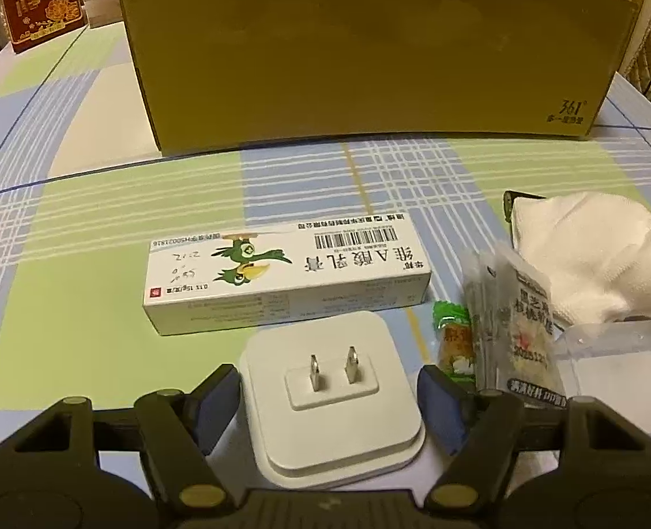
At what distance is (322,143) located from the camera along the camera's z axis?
28.0cm

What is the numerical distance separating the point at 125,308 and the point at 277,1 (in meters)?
0.176

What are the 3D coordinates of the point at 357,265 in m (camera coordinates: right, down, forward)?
(0.013, 0.000, 0.183)

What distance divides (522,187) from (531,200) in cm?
4.5

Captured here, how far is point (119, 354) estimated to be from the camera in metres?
0.180

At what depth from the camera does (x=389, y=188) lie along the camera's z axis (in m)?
0.255

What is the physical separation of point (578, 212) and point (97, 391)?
0.819 ft

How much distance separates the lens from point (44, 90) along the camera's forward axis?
0.338 meters

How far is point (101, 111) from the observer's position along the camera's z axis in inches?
12.09

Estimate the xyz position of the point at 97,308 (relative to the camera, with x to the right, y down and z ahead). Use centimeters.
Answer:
(-11.5, 2.2, 19.5)

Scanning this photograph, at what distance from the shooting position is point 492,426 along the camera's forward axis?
8.2 centimetres

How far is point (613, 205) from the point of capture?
0.184 meters

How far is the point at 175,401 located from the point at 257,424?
0.041 meters

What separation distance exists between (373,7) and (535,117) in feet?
0.500

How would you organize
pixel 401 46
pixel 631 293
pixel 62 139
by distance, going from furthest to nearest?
pixel 62 139 → pixel 401 46 → pixel 631 293

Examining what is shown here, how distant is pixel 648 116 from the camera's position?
0.340 metres

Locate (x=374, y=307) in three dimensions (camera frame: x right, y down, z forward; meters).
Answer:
(0.022, 0.019, 0.195)

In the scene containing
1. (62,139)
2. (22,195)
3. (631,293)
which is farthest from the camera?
(62,139)

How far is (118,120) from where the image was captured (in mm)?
298

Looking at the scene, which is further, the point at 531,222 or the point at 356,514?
the point at 531,222

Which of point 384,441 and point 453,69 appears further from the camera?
point 453,69

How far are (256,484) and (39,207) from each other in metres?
0.226

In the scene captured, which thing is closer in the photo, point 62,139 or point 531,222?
point 531,222
